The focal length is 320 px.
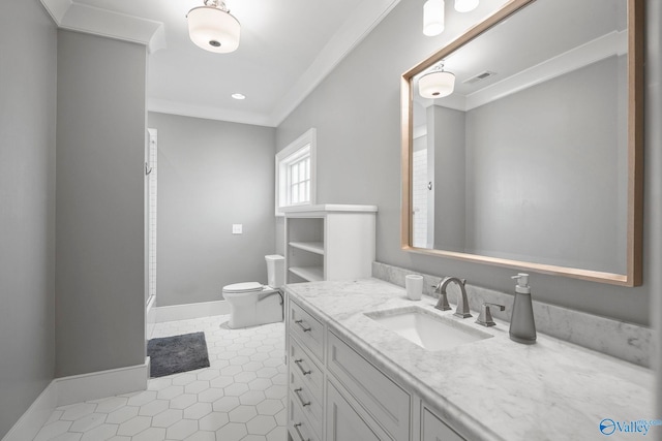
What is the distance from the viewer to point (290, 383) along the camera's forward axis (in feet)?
5.34

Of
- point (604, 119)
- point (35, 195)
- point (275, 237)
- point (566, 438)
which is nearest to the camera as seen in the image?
point (566, 438)

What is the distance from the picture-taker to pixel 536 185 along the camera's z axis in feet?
3.62

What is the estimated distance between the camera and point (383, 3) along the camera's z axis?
1.90 metres

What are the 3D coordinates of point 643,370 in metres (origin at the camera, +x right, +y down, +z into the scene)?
(0.81, 0.39, 0.83)

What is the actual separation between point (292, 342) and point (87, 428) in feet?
4.49

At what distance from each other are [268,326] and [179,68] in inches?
106

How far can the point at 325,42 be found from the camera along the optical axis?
254cm

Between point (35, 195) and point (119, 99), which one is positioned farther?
point (119, 99)

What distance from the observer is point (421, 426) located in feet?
2.52

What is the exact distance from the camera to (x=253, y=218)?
424 centimetres

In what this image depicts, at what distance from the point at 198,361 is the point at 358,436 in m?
2.05

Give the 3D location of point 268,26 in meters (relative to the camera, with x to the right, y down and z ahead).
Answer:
(-0.45, -1.40, 2.31)

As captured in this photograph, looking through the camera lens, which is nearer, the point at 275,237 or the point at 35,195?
the point at 35,195

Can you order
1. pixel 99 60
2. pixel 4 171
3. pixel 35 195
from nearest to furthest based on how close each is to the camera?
pixel 4 171 → pixel 35 195 → pixel 99 60

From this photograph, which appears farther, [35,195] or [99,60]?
[99,60]

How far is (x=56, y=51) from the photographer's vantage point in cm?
211

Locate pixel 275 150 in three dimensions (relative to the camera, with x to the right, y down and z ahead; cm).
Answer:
(-74, -95, 434)

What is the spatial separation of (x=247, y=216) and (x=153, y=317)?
157cm

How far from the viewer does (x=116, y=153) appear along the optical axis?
2260mm

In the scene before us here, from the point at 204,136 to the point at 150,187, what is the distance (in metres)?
0.87

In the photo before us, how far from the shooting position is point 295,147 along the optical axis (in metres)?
3.51

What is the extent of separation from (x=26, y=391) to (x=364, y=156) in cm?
237
